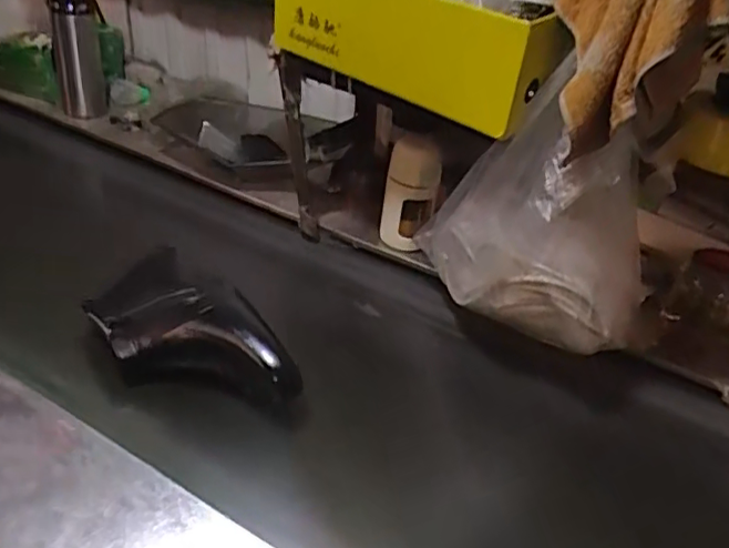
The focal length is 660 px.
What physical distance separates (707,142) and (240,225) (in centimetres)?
65.4

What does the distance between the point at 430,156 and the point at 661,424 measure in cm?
44.1

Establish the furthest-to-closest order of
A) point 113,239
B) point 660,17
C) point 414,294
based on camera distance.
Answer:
point 113,239 → point 414,294 → point 660,17

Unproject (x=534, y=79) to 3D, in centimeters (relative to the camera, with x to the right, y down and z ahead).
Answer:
(17.2, -19.7, 66.5)

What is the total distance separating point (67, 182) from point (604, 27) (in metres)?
0.828

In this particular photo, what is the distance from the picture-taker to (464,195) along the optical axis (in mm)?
769

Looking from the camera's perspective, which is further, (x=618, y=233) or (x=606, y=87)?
(x=618, y=233)

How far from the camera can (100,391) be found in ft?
2.319

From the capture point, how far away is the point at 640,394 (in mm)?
788

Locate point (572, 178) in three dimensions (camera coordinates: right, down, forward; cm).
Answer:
(20.1, -9.3, 63.5)

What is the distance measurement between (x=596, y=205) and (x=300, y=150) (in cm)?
49.2

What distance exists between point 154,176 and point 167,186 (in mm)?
36

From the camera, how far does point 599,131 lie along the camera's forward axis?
1.971ft

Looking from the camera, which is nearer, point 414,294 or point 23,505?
point 23,505

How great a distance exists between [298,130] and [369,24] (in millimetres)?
187

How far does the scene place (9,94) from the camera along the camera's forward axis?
1168 millimetres

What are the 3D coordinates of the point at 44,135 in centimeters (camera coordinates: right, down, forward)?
(-56.6, -24.4, 116.3)

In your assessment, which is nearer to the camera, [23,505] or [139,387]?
[23,505]

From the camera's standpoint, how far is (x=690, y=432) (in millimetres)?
758

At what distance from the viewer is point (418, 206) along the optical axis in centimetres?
95.6

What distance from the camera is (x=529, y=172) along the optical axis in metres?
0.701

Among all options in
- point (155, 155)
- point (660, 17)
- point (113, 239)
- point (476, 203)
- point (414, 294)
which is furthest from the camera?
point (155, 155)

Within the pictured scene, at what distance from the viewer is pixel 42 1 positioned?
1.076 meters
